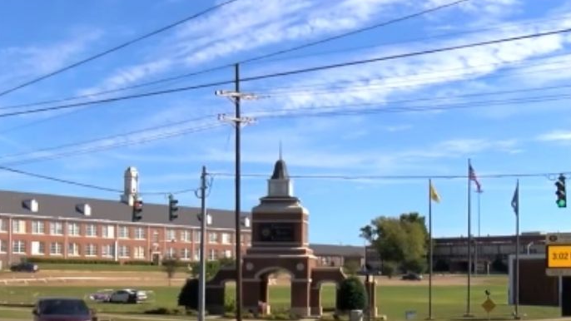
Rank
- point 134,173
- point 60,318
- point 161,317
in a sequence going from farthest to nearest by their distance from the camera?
point 161,317 → point 134,173 → point 60,318

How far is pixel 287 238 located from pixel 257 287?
378 centimetres

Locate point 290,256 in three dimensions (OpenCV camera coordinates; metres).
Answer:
(0.34, 6.04, 58.97)

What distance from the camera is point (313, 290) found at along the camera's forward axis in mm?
60186

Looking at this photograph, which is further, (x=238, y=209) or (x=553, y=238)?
(x=553, y=238)

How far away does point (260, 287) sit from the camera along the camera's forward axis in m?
60.5

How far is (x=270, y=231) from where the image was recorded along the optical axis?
5970cm

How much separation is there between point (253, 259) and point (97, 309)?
13699mm

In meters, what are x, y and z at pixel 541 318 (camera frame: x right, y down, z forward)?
(15.82, 9.80, 58.10)

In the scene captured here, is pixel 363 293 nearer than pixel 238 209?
No

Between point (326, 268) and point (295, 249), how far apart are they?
2.65 metres

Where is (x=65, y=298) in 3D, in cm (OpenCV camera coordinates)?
(-748, 471, 3179)

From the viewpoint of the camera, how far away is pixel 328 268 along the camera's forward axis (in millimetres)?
60471

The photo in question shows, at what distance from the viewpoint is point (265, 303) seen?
60.3 metres

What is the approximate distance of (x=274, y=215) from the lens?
196 feet

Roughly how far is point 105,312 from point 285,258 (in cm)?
1290

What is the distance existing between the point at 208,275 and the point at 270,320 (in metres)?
13.8

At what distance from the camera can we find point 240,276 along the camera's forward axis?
159ft

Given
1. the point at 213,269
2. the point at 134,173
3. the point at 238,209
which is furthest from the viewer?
the point at 213,269

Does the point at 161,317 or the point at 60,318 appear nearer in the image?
the point at 60,318

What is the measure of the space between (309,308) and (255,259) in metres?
4.61

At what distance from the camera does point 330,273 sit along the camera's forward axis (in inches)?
2357

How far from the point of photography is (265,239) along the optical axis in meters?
59.9
